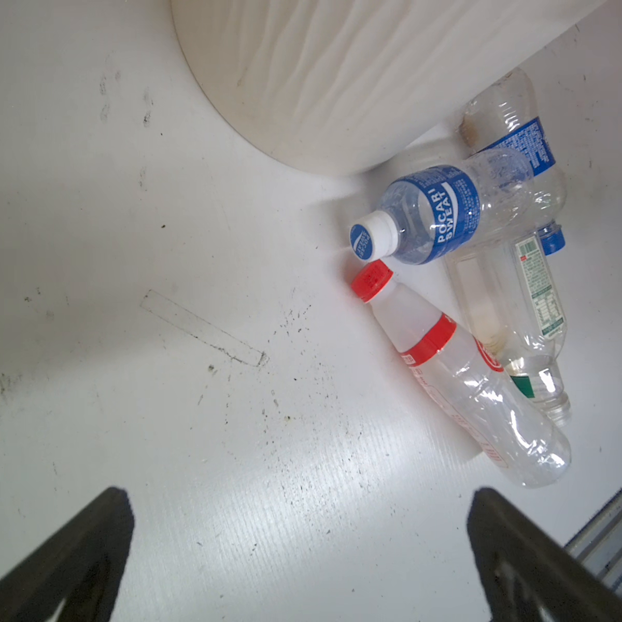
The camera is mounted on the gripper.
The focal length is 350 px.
<question>how far do my fingers have to go to hit the blue-capped bottle at (449, 206), each way</question>
<answer>101 mm right / 40 mm up / 180 mm forward</answer>
<question>How far from the tips of my gripper is the red cap at (373, 277)?</question>
<answer>179 mm</answer>
